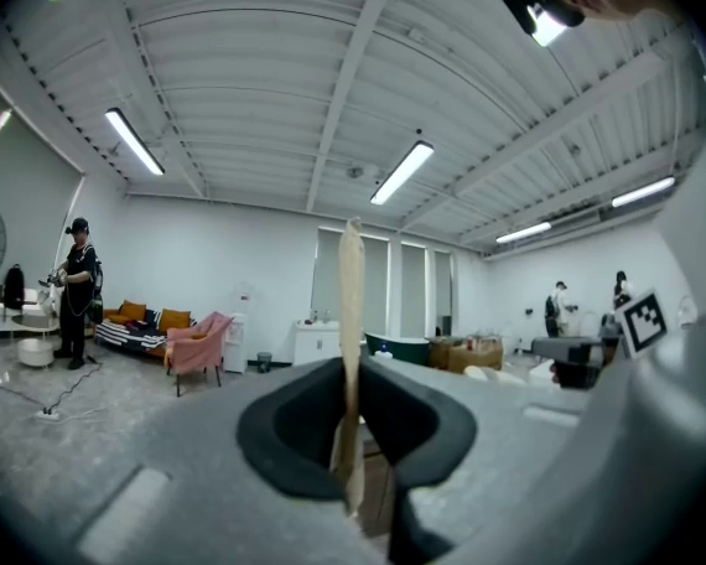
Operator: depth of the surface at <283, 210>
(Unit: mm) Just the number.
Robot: 2922
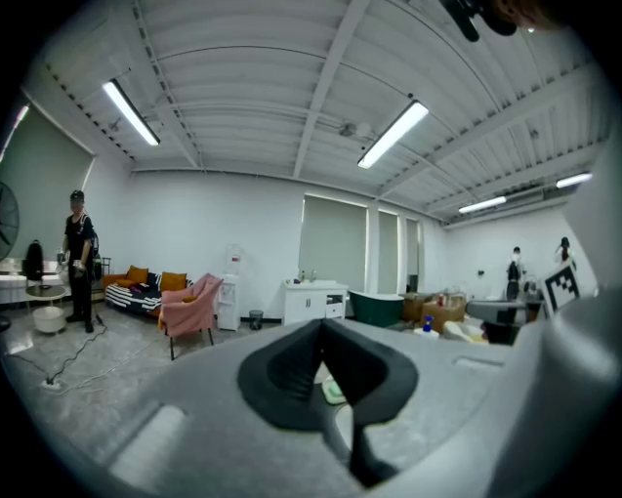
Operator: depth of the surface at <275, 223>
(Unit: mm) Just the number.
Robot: 2484
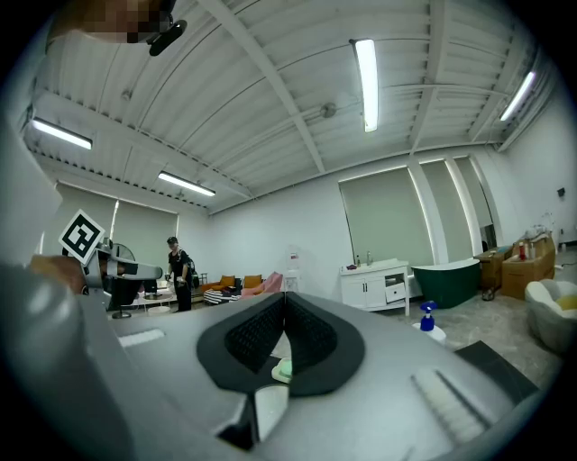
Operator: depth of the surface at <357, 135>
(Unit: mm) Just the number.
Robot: 1763
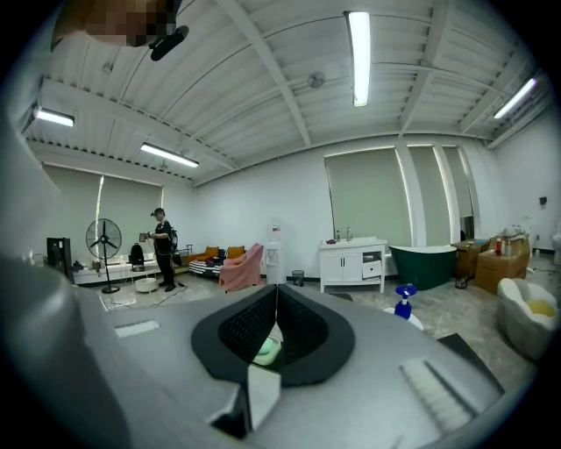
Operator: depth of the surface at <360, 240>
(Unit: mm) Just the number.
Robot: 1924
